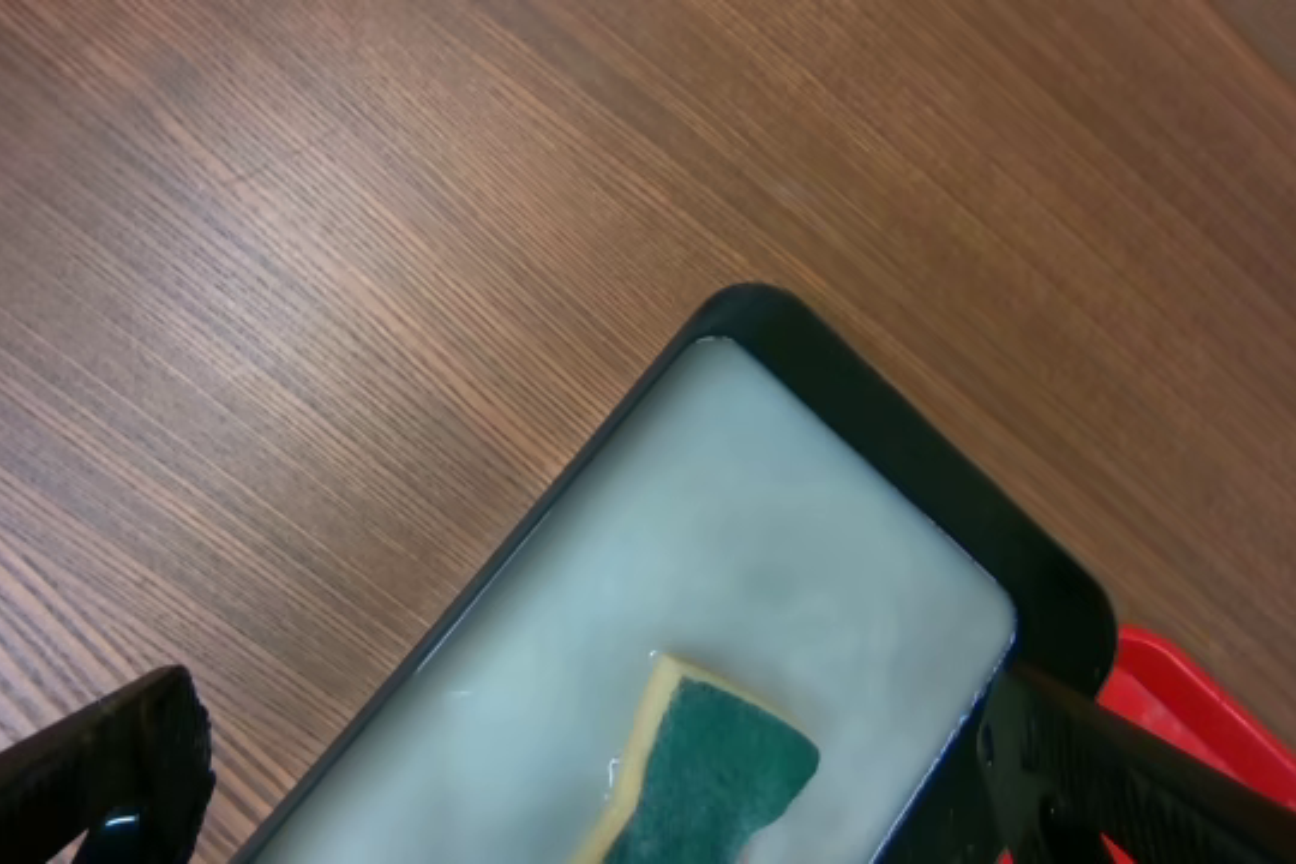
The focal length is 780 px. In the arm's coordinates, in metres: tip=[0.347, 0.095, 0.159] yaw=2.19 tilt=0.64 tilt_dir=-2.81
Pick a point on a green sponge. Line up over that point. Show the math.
Green sponge: pixel (721, 764)
Where the gripper would land: (488, 609)
Gap right in the picture: about 0.070 m
Gap up in the picture: about -0.046 m
Picture right, in the arm's axes = (cos(yaw), sin(yaw)) = (cos(2.19), sin(2.19)) = (-0.580, 0.814)
Picture up, in the arm's axes = (-sin(yaw), cos(yaw)) = (-0.814, -0.580)
Move = gap right * picture right + gap up * picture up = 0.070 * (-0.580, 0.814) + (-0.046) * (-0.814, -0.580) = (-0.003, 0.084) m
Goal = tip + move = (0.347, 0.095) + (-0.003, 0.084) = (0.344, 0.179) m
Distance to move = sqrt((-0.003)^2 + 0.084^2) = 0.084 m
Lined up to begin with (within 0.02 m)? 0.084 >= 0.02, so no
